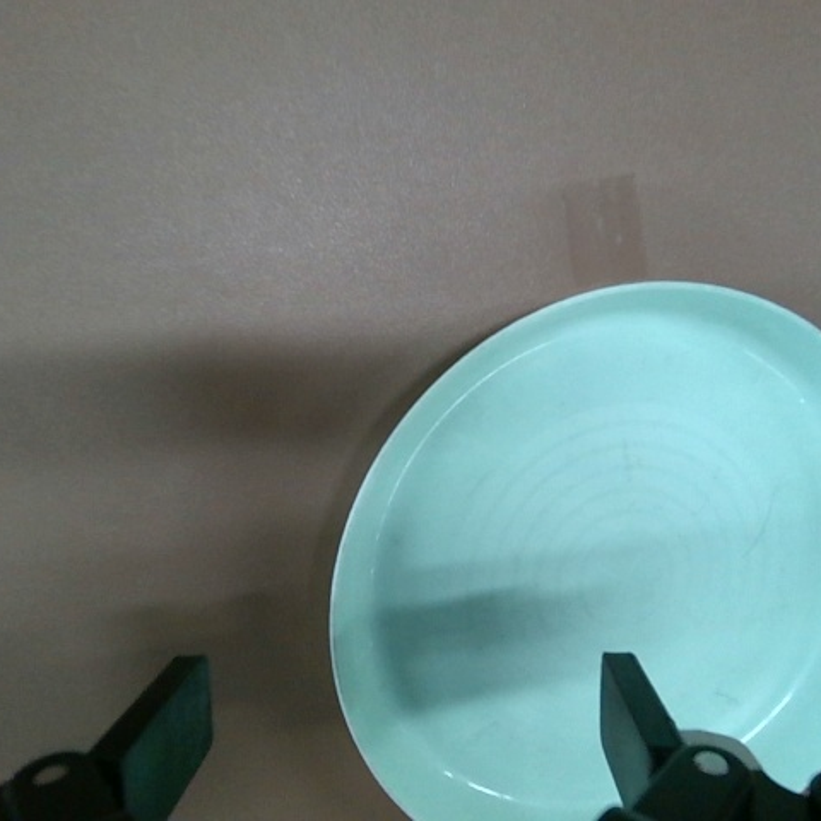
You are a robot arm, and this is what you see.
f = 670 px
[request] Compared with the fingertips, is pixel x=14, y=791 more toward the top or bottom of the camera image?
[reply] bottom
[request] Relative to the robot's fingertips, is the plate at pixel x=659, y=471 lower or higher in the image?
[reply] higher
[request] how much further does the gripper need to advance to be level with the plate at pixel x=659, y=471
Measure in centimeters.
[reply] 4
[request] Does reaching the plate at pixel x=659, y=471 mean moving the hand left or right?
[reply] right
